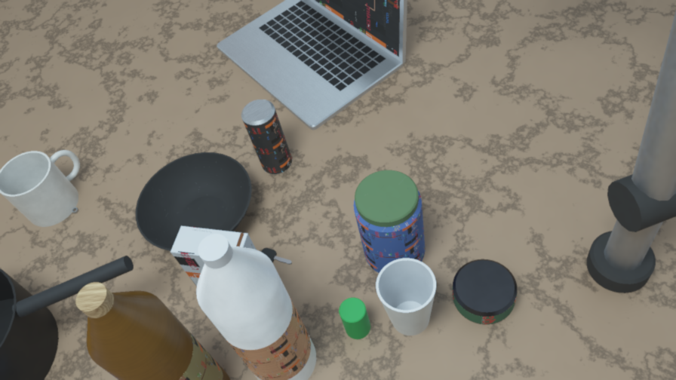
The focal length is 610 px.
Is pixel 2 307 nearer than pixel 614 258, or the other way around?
pixel 614 258

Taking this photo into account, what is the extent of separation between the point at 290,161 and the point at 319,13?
1.244 feet

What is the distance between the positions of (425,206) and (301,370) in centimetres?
32.0

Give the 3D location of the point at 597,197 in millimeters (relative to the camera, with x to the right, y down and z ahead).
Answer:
(386, 11, 907)

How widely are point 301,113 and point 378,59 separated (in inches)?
7.20

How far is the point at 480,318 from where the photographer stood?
0.80m

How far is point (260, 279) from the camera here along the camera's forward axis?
0.62m

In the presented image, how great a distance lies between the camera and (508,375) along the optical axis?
778 millimetres

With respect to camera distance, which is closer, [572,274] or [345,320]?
[345,320]

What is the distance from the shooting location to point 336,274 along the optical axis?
35.38 inches

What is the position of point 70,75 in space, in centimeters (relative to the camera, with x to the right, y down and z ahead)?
(-55.4, -23.7, 126.0)

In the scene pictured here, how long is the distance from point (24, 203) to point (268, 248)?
0.40m

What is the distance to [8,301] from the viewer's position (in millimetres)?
955

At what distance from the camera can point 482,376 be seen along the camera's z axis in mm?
782

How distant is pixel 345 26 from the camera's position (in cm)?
120.0

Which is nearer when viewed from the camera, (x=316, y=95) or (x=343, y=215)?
(x=343, y=215)

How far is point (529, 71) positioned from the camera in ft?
3.52
